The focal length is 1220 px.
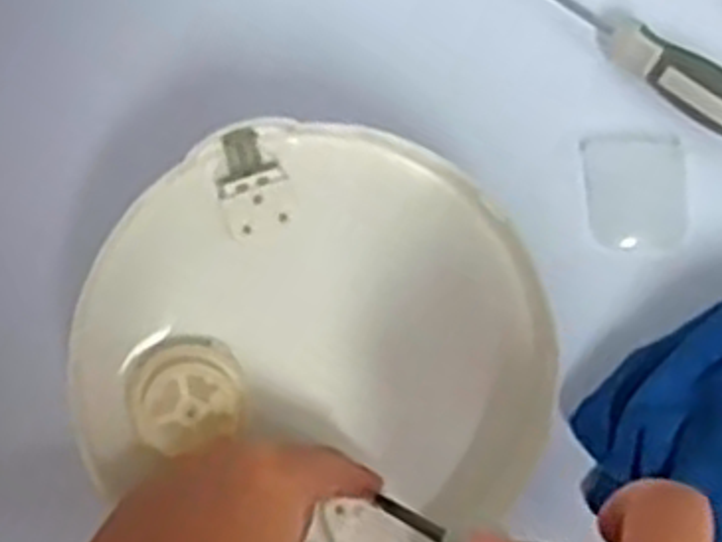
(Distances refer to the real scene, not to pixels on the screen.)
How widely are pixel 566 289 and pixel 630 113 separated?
0.319 ft

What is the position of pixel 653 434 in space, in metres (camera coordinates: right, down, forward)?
(0.125, 0.070, 0.541)

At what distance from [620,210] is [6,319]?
0.31 m

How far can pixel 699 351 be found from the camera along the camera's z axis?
55.5 cm

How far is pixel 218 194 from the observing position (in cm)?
52.4

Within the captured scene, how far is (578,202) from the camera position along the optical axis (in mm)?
623

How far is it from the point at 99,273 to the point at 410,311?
0.453 ft

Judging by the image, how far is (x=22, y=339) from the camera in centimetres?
59.8

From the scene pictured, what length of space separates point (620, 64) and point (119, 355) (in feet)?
0.97

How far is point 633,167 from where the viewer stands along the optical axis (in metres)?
0.62

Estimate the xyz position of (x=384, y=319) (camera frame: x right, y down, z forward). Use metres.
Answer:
(0.010, 0.022, 0.547)

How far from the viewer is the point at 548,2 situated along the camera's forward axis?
65.2cm

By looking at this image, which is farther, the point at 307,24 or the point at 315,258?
the point at 307,24

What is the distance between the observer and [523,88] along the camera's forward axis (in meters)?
0.64

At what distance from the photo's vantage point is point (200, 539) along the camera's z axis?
0.45 m

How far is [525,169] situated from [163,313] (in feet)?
0.68

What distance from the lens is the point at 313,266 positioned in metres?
0.54

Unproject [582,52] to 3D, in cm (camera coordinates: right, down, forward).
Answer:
(11.3, -11.2, 64.0)

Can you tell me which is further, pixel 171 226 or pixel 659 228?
pixel 659 228
